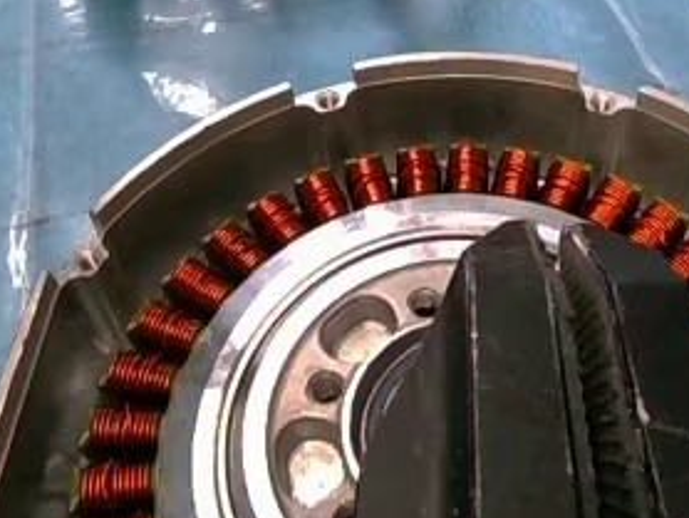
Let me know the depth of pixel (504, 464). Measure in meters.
0.064 meters
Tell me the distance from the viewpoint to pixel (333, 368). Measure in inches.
4.3 inches
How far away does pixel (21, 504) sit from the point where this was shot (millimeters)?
107 millimeters
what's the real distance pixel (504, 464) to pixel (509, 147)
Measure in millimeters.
70 millimeters
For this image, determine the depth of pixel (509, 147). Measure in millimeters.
127 millimeters
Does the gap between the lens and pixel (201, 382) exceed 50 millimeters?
Yes
